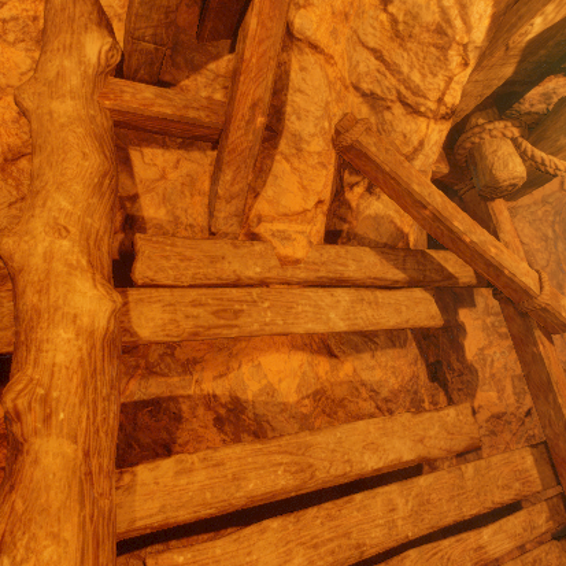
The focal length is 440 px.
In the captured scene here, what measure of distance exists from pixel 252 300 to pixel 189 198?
2.22ft

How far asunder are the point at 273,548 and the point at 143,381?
95cm

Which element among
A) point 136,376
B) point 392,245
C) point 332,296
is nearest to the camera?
point 136,376

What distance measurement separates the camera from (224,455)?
193 centimetres

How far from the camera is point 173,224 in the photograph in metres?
2.37

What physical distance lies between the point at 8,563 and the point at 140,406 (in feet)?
3.18

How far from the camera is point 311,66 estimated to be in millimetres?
2142

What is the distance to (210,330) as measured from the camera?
2.10 meters

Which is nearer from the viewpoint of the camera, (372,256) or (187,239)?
(187,239)

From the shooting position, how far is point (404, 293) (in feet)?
8.82

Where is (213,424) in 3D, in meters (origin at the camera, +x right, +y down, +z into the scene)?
(-0.35, 0.71, 2.37)

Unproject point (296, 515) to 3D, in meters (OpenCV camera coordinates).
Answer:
(0.07, 0.99, 1.99)

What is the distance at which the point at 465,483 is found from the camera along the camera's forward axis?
94.9 inches

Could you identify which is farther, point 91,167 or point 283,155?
point 283,155

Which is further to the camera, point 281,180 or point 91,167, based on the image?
point 281,180

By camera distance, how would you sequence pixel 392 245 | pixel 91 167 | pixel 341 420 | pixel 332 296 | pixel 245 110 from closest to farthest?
pixel 91 167
pixel 245 110
pixel 332 296
pixel 341 420
pixel 392 245

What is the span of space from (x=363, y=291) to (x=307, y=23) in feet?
4.79

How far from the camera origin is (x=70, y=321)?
152 cm

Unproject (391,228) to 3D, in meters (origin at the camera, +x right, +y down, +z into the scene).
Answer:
(0.73, -0.37, 2.86)

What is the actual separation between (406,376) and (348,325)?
2.30 feet

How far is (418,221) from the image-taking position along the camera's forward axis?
8.42 feet

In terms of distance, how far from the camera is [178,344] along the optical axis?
2362mm

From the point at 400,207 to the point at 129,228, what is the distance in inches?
60.1
